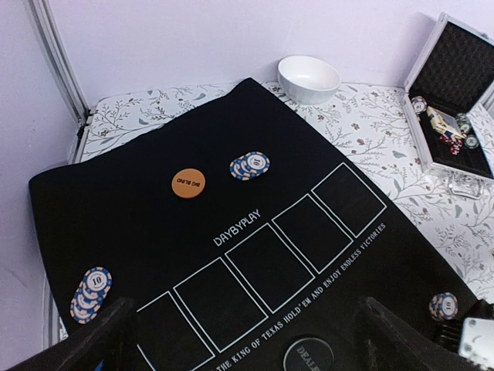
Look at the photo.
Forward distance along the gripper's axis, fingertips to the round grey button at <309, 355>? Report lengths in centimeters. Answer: 8.0 cm.
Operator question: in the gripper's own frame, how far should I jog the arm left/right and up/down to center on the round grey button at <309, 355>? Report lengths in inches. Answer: Right: 2.9 in, down: 7.8 in.
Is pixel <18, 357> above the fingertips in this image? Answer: No.
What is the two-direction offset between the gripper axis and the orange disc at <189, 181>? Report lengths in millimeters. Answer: Left: 80 mm, down: 71 mm.
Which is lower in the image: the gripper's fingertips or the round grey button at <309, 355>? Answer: The round grey button at <309, 355>.
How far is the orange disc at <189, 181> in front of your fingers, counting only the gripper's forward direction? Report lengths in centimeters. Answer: 27.4 cm.
